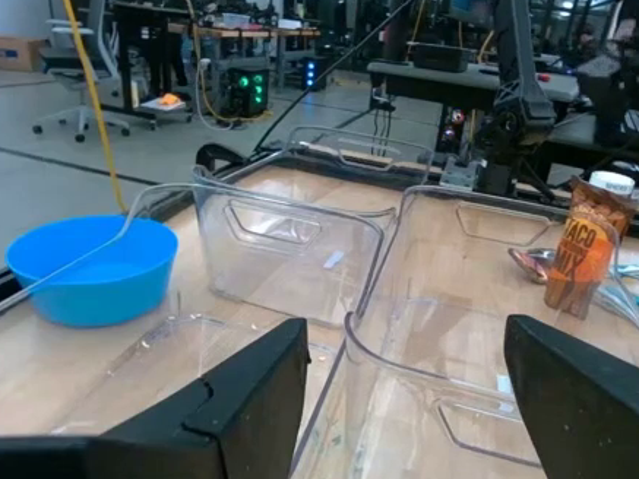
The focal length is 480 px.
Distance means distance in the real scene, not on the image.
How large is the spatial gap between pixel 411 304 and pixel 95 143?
319.5cm

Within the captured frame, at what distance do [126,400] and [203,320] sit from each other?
0.097 metres

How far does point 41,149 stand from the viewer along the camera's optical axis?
294.0cm

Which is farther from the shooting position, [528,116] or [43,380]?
[528,116]

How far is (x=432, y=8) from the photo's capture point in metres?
1.020

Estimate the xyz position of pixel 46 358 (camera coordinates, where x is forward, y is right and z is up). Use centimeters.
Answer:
(32.8, -18.2, -8.0)

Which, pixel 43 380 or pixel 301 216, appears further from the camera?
pixel 301 216

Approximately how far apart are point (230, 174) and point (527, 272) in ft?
1.356

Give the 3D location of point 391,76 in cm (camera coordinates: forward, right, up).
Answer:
(106.3, 16.3, 36.8)

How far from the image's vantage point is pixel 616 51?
50.6 cm

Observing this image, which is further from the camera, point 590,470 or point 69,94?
point 69,94

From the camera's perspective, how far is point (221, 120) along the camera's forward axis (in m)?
3.665

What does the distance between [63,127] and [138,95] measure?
559 millimetres

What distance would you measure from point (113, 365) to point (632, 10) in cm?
60.3

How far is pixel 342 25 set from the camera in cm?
424.2

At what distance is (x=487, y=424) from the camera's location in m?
0.298

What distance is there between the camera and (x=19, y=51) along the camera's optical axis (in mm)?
4288

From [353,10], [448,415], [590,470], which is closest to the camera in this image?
[590,470]

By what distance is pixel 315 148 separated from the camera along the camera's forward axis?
32.13 inches

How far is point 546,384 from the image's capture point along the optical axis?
82 mm

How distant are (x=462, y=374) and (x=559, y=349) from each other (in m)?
0.284

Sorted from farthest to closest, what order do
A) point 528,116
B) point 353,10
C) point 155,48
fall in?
point 353,10
point 155,48
point 528,116

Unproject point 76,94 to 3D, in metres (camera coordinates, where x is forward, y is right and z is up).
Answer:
(4.074, -1.987, 1.197)
